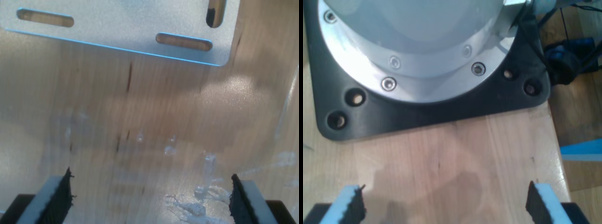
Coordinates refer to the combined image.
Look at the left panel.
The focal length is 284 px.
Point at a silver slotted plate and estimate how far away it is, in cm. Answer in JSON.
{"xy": [131, 28], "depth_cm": 15.6}
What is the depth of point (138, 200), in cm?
17.5
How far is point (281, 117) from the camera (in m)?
0.167
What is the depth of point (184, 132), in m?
0.169
